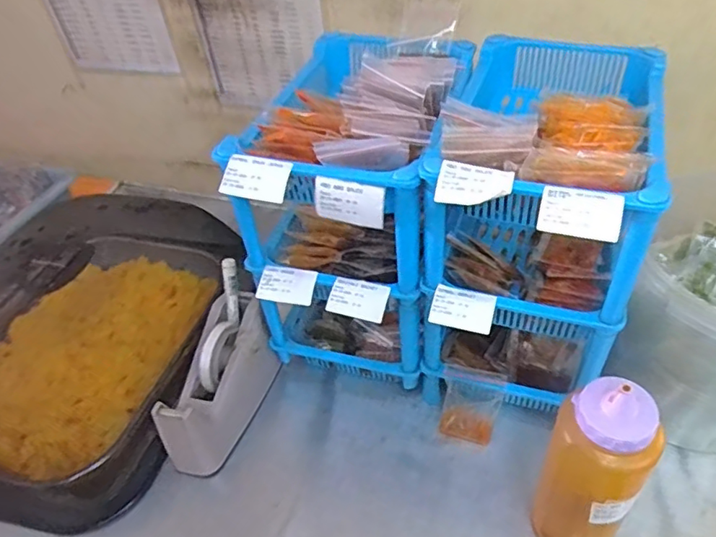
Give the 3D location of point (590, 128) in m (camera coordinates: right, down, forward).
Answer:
(0.207, -0.124, 0.483)

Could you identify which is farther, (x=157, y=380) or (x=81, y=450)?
(x=157, y=380)

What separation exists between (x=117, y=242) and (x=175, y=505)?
0.400 m

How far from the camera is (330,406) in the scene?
0.702 m

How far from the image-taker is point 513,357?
0.667 metres

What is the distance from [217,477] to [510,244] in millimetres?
449

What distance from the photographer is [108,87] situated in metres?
1.068

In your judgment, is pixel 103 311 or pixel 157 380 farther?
pixel 103 311

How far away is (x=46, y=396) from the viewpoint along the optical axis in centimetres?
69.7

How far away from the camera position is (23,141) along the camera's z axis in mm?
1480

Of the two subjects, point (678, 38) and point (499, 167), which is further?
point (678, 38)

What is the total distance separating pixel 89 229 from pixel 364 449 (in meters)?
0.467

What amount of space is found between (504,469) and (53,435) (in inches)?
20.31

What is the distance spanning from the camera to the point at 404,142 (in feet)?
1.574

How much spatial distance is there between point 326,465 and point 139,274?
0.414m

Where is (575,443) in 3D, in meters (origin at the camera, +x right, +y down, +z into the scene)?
(0.176, 0.141, 0.428)

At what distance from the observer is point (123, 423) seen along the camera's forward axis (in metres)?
0.660

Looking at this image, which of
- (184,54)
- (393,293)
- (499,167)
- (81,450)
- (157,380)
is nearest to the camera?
(499,167)

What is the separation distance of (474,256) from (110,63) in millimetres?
775

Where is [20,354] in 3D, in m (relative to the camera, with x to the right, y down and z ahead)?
(-0.443, 0.115, 0.764)

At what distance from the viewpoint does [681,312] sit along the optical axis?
1.562ft

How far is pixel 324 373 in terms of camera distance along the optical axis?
72.9cm

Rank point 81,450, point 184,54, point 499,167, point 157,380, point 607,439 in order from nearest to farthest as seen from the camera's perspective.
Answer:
1. point 607,439
2. point 499,167
3. point 81,450
4. point 157,380
5. point 184,54
